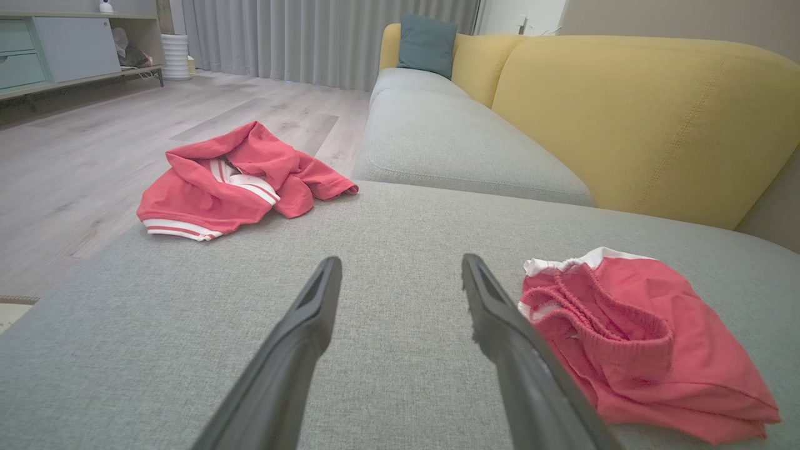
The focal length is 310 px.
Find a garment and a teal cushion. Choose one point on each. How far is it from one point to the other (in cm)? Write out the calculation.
Garment: at (240, 174), depth ≈ 37.6 cm
Teal cushion: at (426, 33), depth ≈ 243.1 cm
Gap in the image plane ≈ 162.6 cm
Depth gap = 243.1 - 37.6 = 205.5 cm
Total distance = √(gap in the image plane² + depth gap²) = √(162.6² + 205.5²) = 262.0 cm
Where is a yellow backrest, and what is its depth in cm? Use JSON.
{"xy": [665, 114], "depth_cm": 59.1}
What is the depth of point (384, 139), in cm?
76.3
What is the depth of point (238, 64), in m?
3.31
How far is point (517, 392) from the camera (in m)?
0.07
